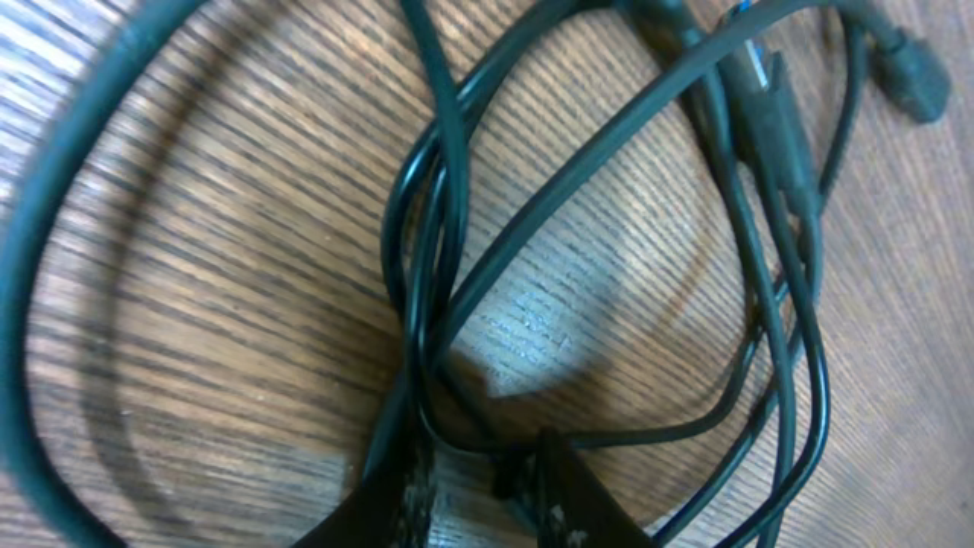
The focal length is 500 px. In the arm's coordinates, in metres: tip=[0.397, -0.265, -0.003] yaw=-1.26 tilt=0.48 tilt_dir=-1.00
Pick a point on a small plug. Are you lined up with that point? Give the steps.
Small plug: pixel (910, 76)
Spot straight below the gripper: (471, 434)
Gap right in the picture: about 0.112 m
Gap up in the picture: about 0.070 m
Picture right, in the arm's axes = (cos(yaw), sin(yaw)) = (cos(-1.26), sin(-1.26)) = (0.306, -0.952)
Picture up, in the arm's axes = (-sin(yaw), cos(yaw)) = (0.952, 0.306)
Move = gap right * picture right + gap up * picture up = 0.112 * (0.306, -0.952) + 0.070 * (0.952, 0.306) = (0.101, -0.085) m
New position = tip + move = (0.397, -0.265) + (0.101, -0.085) = (0.498, -0.350) m
Distance to move = sqrt(0.101^2 + (-0.085)^2) = 0.132 m
Lined up (within 0.02 m)? 0.132 >= 0.02, so no
